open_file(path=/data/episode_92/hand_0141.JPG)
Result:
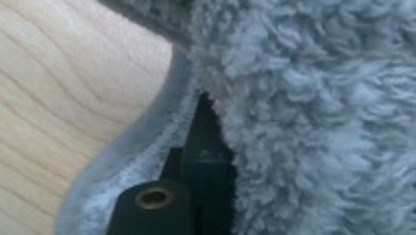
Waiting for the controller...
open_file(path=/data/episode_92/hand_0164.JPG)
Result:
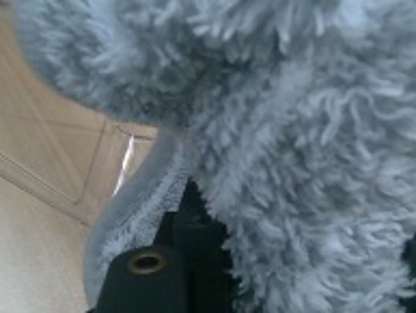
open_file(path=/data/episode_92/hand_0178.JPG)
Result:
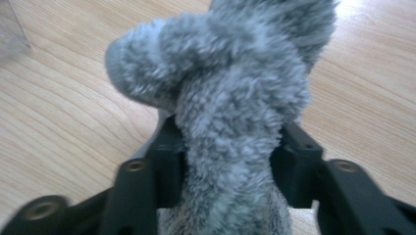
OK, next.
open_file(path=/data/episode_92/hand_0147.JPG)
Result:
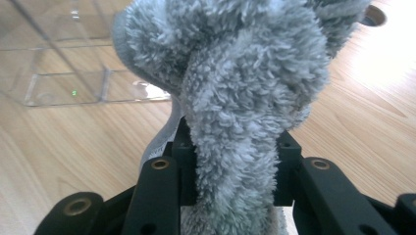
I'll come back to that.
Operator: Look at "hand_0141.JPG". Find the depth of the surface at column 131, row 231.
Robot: The photo places the surface at column 131, row 231 at a depth of 2.6 inches.
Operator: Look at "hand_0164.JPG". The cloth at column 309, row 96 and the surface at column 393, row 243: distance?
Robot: Straight-line distance, the cloth at column 309, row 96 to the surface at column 393, row 243: 1.1 inches.
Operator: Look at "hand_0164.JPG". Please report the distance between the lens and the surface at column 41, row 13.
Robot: Looking through the camera, the surface at column 41, row 13 is about 3.2 inches away.
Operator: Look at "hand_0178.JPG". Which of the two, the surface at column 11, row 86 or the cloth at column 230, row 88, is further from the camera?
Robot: Seen from the camera, of the surface at column 11, row 86 and the cloth at column 230, row 88 the further one is the surface at column 11, row 86.
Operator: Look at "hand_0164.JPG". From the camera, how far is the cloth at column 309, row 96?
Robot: In camera coordinates, the cloth at column 309, row 96 has a depth of 2.7 inches.
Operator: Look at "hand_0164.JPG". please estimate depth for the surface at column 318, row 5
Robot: As far as I can tell, the surface at column 318, row 5 is 2.5 inches from the camera.
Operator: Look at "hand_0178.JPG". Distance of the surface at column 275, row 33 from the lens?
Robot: The surface at column 275, row 33 appears at a camera distance of 2.8 inches.
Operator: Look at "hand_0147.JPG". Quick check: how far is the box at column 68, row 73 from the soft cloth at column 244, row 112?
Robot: Straight-line distance, the box at column 68, row 73 to the soft cloth at column 244, row 112: 9.9 inches.
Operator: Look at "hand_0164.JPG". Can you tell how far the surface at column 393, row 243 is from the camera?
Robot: The z-distance from the camera to the surface at column 393, row 243 is 2.8 inches.
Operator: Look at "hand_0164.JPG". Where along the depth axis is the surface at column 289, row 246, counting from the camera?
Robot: The depth of the surface at column 289, row 246 is 2.9 inches.
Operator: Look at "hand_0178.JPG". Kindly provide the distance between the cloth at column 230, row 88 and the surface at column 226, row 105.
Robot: The surface at column 226, row 105 lies at a distance from the cloth at column 230, row 88 of about 0.2 inches.
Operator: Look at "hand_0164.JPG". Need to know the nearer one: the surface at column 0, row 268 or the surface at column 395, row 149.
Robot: Between the surface at column 0, row 268 and the surface at column 395, row 149, the lens is nearest to the surface at column 395, row 149.
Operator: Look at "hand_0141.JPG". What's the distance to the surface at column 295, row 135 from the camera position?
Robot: The camera sees the surface at column 295, row 135 at a depth of 2.7 inches.
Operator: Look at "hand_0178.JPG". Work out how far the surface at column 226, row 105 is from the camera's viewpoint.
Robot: The surface at column 226, row 105 appears at a camera distance of 2.9 inches.
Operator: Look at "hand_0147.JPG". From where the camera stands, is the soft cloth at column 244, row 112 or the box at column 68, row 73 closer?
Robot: When the soft cloth at column 244, row 112 and the box at column 68, row 73 are compared by distance to the camera, the closer is the soft cloth.
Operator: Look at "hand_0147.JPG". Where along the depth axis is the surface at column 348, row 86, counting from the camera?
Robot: The camera is separated from the surface at column 348, row 86 by 9.6 inches.
